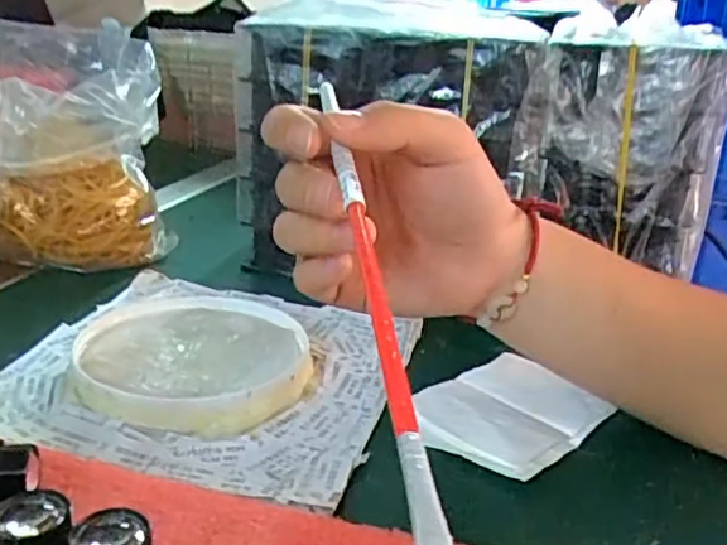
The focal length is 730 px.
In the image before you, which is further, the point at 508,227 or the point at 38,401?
the point at 38,401

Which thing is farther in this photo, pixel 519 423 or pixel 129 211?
pixel 129 211

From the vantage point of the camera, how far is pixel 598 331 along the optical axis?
321mm

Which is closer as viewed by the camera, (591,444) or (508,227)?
(508,227)

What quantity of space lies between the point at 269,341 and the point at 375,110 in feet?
0.573

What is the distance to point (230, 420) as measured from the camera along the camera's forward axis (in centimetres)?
33.4

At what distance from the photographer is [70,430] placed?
32.9 centimetres

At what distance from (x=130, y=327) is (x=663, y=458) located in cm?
27.7

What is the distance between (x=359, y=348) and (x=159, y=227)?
0.219m

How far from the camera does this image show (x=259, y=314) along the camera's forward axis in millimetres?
427

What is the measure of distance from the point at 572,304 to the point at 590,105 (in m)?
0.167

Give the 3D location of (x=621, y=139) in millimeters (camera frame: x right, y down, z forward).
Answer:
(155, -80, 441)

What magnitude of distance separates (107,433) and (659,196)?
13.26 inches

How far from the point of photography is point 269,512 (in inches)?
10.84

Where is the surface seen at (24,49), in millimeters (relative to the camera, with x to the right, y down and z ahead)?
(-248, -163, 532)

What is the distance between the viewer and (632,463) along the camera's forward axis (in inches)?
13.37

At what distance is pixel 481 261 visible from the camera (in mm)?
304

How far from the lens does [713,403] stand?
1.074ft

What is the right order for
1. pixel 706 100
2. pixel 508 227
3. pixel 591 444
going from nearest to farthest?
pixel 508 227 < pixel 591 444 < pixel 706 100

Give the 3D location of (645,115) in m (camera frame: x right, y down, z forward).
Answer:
(0.166, -0.092, 0.433)

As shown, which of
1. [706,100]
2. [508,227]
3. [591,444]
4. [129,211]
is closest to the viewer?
[508,227]

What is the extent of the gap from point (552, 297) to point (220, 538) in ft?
0.549

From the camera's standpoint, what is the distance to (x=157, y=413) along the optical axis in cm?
32.8
